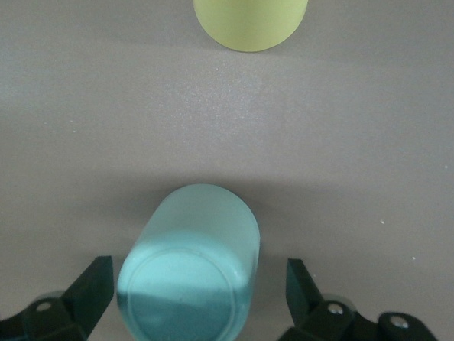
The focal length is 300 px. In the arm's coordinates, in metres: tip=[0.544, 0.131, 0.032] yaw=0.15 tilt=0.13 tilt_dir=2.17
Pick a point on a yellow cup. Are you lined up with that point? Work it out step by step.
Yellow cup: at (249, 12)
Going straight down, the gripper lands at: (202, 266)
Gap right in the image ≈ 0.028 m
Gap up in the image ≈ 0.136 m
Image right, in the arm's axes = (cos(yaw), sin(yaw)) = (cos(0.15), sin(0.15)) = (0.989, 0.149)
Image up, in the arm's axes = (-sin(yaw), cos(yaw)) = (-0.149, 0.989)
Move = gap right × image right + gap up × image up = 0.028 × (0.989, 0.149) + 0.136 × (-0.149, 0.989) = (0.007, 0.139) m
Goal = tip + move = (0.544, 0.131) + (0.007, 0.139) = (0.551, 0.270) m
Distance to move = √(0.007² + 0.139²) = 0.139 m
Lined up (within 0.02 m)? 0.139 ≥ 0.02, so no
